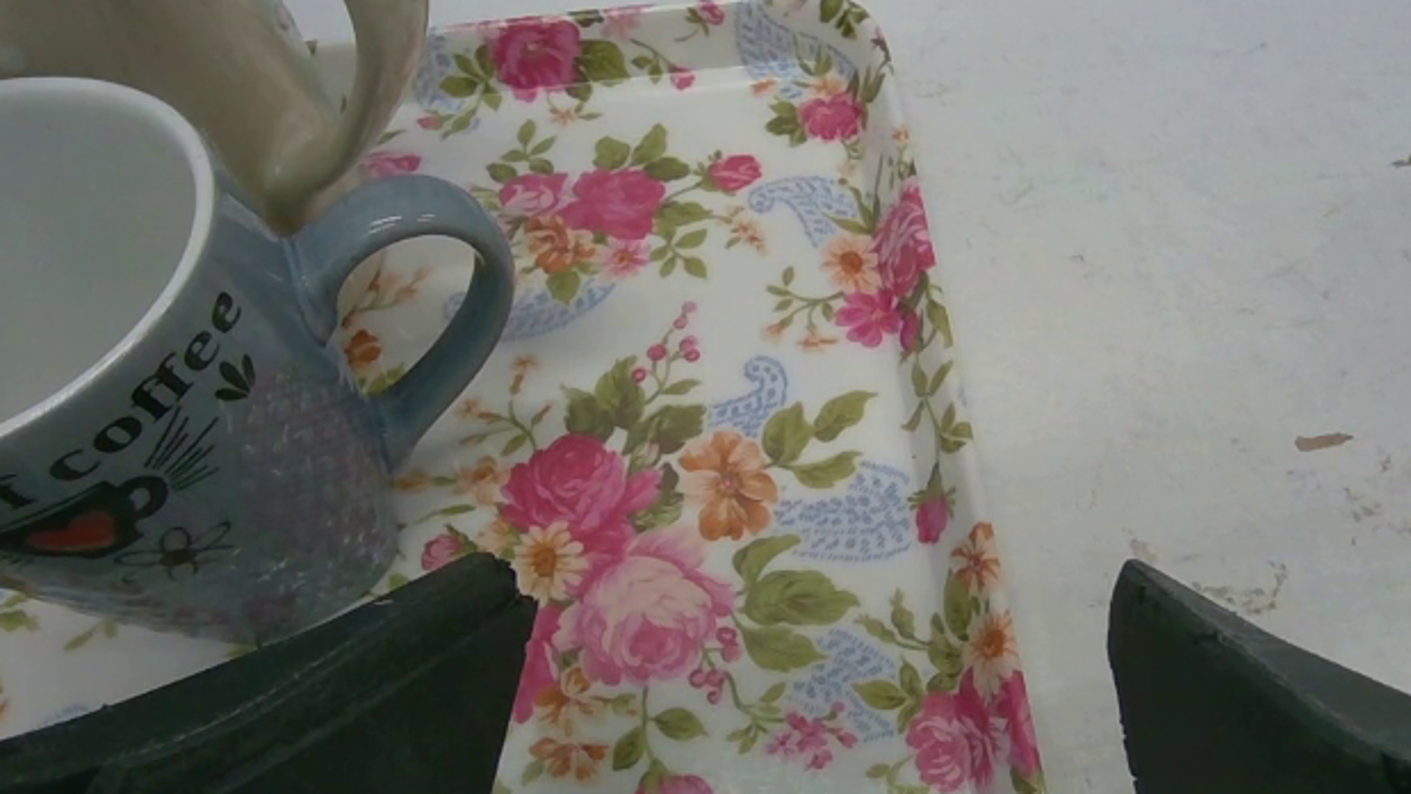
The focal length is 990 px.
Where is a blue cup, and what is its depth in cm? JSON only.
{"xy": [144, 452], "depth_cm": 12.9}
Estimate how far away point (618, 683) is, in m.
0.190
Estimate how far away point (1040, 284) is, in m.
0.235
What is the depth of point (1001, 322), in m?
0.230
